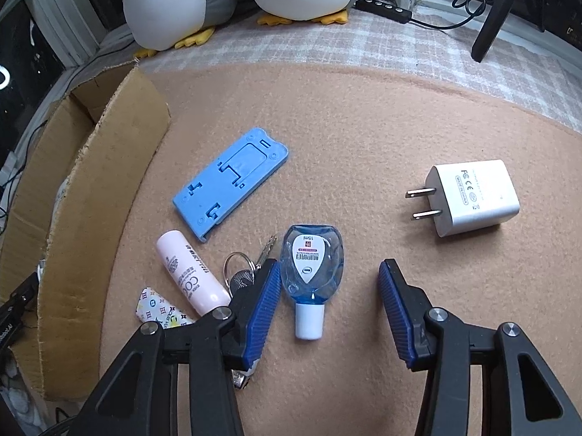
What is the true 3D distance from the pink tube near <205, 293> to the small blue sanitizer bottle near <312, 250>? Approx. 5.8 centimeters
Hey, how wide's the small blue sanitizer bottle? Approx. 2.7 centimeters
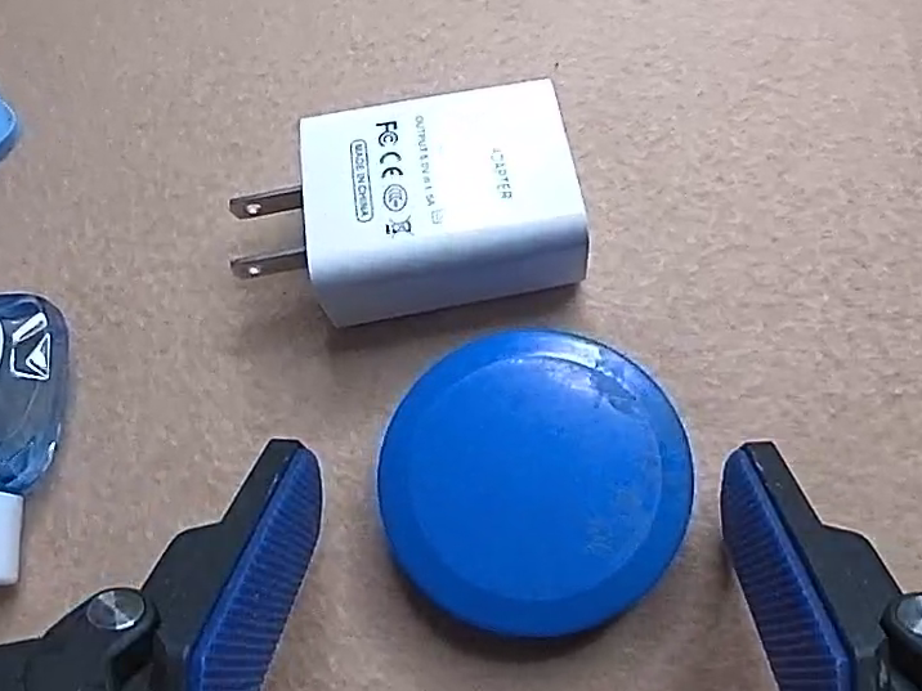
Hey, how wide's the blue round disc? Approx. 4.8 centimeters
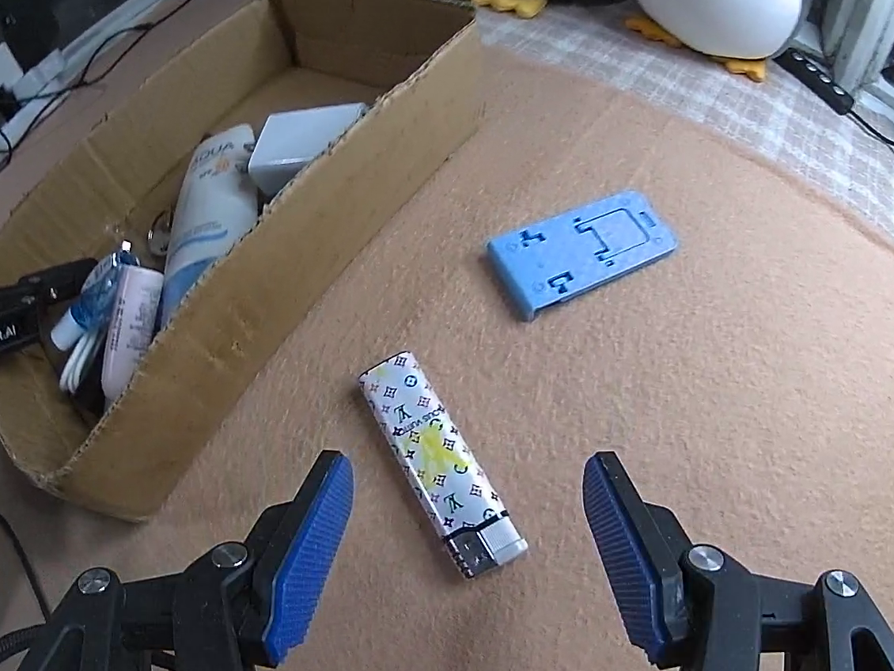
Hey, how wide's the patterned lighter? Approx. 2.2 centimeters
